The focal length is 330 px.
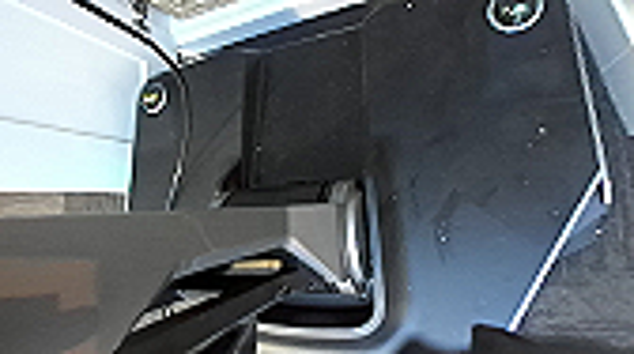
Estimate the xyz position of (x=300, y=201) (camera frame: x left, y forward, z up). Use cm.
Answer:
(0.9, 35.2, -2.3)

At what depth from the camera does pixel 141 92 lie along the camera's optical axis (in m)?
0.576

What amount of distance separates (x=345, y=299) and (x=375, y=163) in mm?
181

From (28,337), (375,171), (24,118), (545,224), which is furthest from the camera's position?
(24,118)

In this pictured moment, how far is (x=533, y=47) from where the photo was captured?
1.206 feet

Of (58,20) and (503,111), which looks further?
(58,20)

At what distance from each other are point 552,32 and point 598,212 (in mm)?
202

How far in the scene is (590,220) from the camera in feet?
1.117

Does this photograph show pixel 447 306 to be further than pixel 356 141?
No

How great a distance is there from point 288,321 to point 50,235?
0.354 m

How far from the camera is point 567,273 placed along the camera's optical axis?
56.6cm

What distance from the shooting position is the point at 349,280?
12.88 inches

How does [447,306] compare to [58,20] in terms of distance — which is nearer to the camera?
[447,306]

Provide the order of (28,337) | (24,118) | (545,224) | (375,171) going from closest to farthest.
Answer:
(28,337), (545,224), (375,171), (24,118)

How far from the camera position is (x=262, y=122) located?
0.526m

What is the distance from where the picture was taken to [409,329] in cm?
36.7

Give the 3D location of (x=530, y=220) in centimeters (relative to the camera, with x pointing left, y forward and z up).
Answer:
(-23.3, 34.3, -4.2)

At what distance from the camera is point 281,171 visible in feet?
1.603

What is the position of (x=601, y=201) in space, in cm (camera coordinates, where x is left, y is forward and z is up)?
(-30.1, 33.5, -2.2)

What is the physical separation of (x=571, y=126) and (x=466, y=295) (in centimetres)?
21.1

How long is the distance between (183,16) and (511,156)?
76.4 centimetres

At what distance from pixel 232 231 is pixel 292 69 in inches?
15.85

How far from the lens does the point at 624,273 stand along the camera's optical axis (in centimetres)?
53.7
